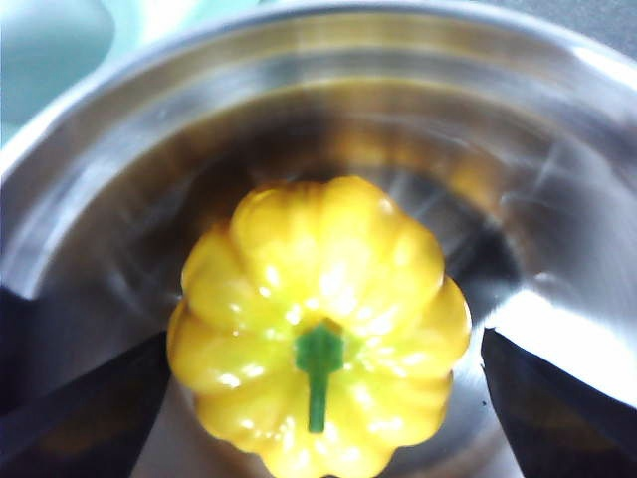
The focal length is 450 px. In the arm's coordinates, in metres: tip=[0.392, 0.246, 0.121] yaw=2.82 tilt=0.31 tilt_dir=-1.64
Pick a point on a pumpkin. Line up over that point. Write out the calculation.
Pumpkin: at (318, 319)
Going straight down, the gripper lands at: (329, 345)
Gap right in the image ≈ -0.001 m
Gap up in the image ≈ 0.013 m
Image right, in the arm's axes = (cos(yaw), sin(yaw)) = (cos(2.82), sin(2.82)) = (-0.949, 0.316)
Image up, in the arm's axes = (-sin(yaw), cos(yaw)) = (-0.316, -0.949)
Move = gap right × image right + gap up × image up = -0.001 × (-0.949, 0.316) + 0.013 × (-0.316, -0.949) = (-0.003, -0.013) m
Goal = tip + move = (0.392, 0.246) + (-0.003, -0.013) = (0.389, 0.233) m
Length of the move = √((-0.003)² + (-0.013)²) = 0.013 m
Lined up already (within 0.02 m)? 0.013 < 0.02, so yes
